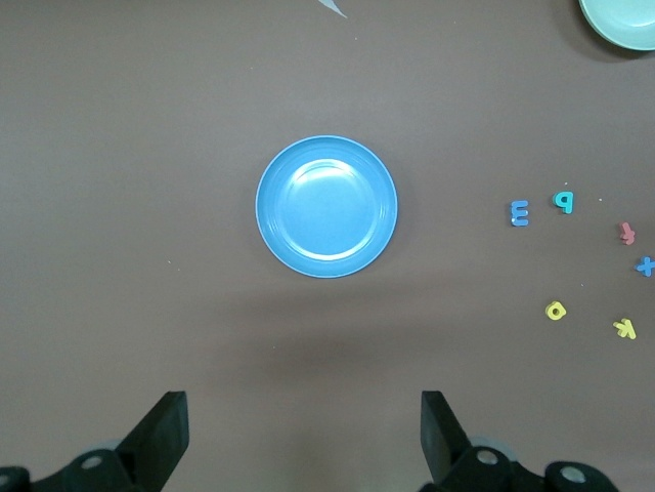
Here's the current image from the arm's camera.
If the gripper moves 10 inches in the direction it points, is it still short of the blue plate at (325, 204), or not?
Yes.

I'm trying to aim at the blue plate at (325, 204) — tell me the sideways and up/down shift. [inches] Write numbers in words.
Right by zero inches, up by four inches.

